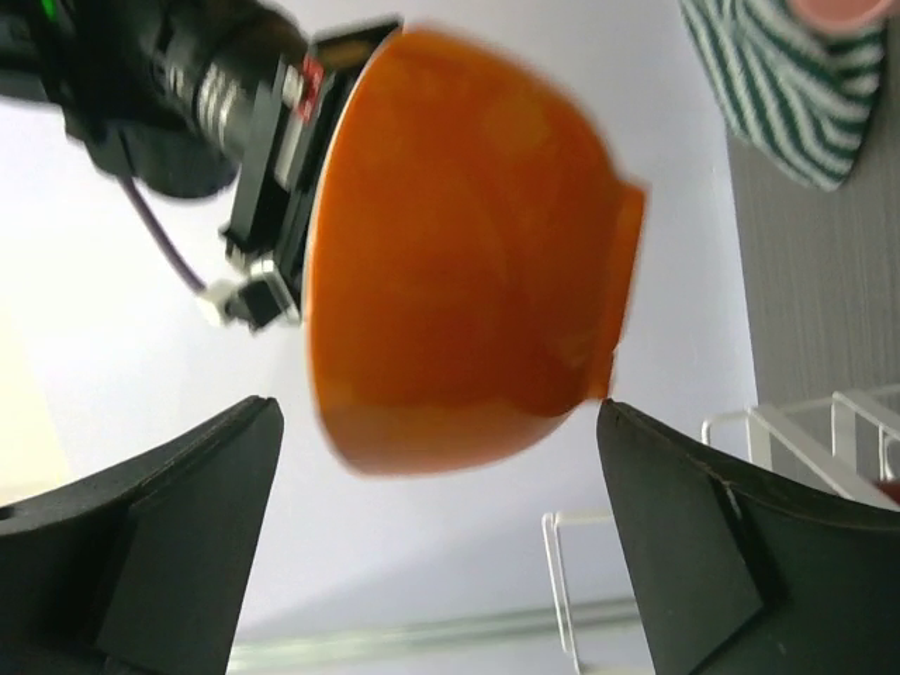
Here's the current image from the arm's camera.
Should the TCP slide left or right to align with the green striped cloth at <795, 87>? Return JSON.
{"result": "right"}
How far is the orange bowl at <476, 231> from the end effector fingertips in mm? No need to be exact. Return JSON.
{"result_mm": 61}
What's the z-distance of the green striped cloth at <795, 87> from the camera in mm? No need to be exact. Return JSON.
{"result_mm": 352}
